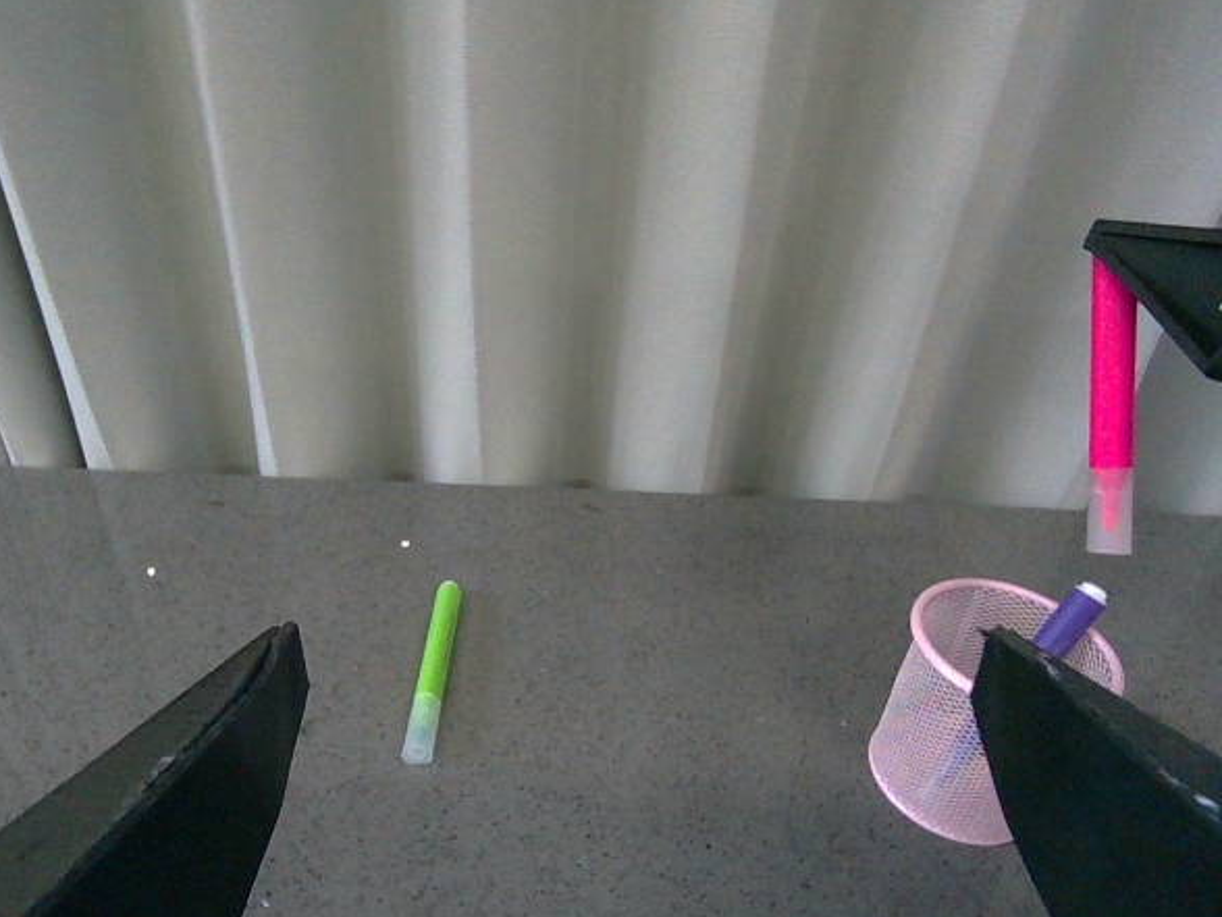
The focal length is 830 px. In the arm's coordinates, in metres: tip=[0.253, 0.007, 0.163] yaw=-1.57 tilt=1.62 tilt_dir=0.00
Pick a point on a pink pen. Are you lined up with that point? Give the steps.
Pink pen: at (1112, 302)
Where the gripper would land if lowered vertically: below the picture
Gap right in the picture ≈ 0.180 m
Gap up in the picture ≈ 0.195 m
Picture right, in the arm's axes = (cos(yaw), sin(yaw)) = (cos(-1.57), sin(-1.57)) = (0.001, -1.000)
Picture up, in the arm's axes = (-sin(yaw), cos(yaw)) = (1.000, 0.001)
Move = gap right × picture right + gap up × picture up = 0.180 × (0.001, -1.000) + 0.195 × (1.000, 0.001) = (0.195, -0.180) m
New position = tip + move = (0.253, 0.007) + (0.195, -0.180) = (0.448, -0.173) m
Length of the move = √(0.195² + (-0.180)²) = 0.265 m
Lined up (within 0.02 m)? 0.265 ≥ 0.02, so no
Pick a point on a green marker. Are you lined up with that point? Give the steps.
Green marker: at (420, 735)
Where the gripper would land if lowered vertically: below the picture
Gap right in the picture ≈ -0.072 m
Gap up in the picture ≈ 0.246 m
Picture right, in the arm's axes = (cos(yaw), sin(yaw)) = (cos(-1.57), sin(-1.57)) = (0.001, -1.000)
Picture up, in the arm's axes = (-sin(yaw), cos(yaw)) = (1.000, 0.001)
Move = gap right × picture right + gap up × picture up = -0.072 × (0.001, -1.000) + 0.246 × (1.000, 0.001) = (0.246, 0.072) m
New position = tip + move = (0.253, 0.007) + (0.246, 0.072) = (0.499, 0.079) m
Length of the move = √(0.246² + 0.072²) = 0.256 m
Lined up (within 0.02 m)? 0.256 ≥ 0.02, so no
